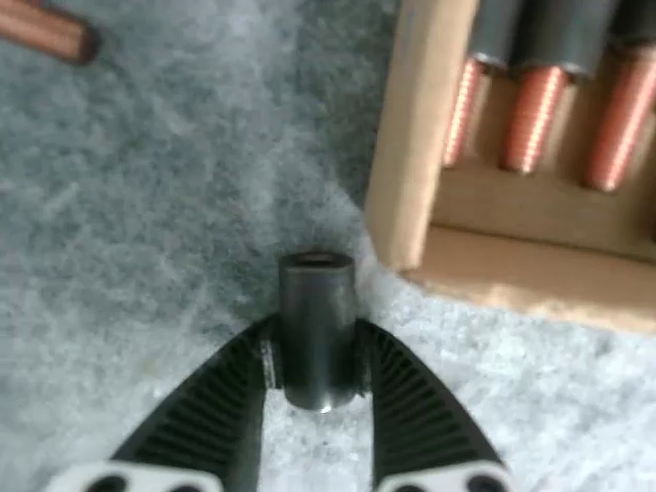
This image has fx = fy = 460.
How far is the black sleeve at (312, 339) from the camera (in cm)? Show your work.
Actual span ≈ 3.5 cm
Endpoints: (300, 253), (322, 412)
Apparent span = √((322 − 300)² + (412 − 253)²) = 161 px
Distance = focal length × actual span / apparent span = 460 × 3.5 / 161 = 10.0 cm
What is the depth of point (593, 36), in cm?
8.1
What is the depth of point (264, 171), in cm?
9.4
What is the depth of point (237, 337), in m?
0.101
